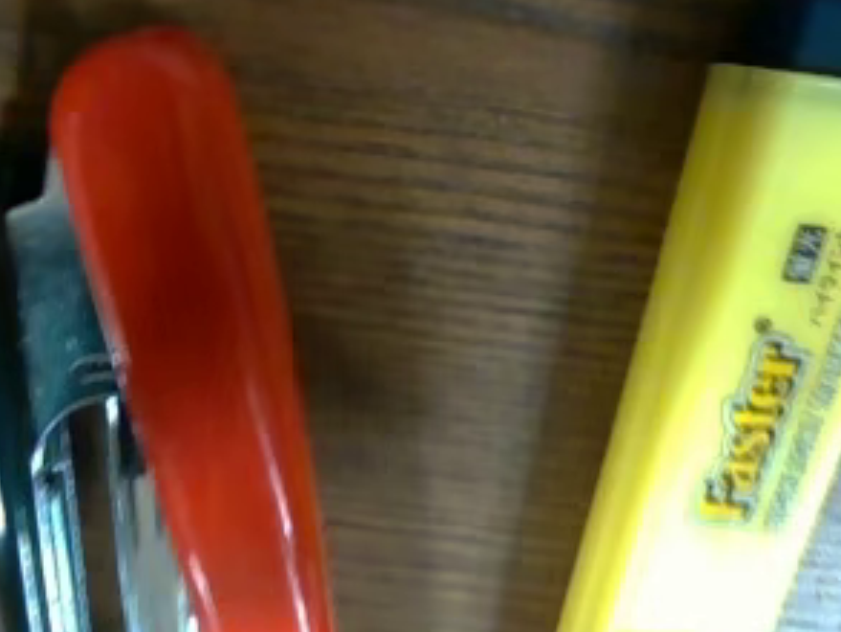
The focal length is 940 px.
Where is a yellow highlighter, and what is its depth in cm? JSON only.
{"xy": [839, 122], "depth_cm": 8.8}
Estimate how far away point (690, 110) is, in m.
0.101
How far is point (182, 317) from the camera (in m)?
0.086
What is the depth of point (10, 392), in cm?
9.4
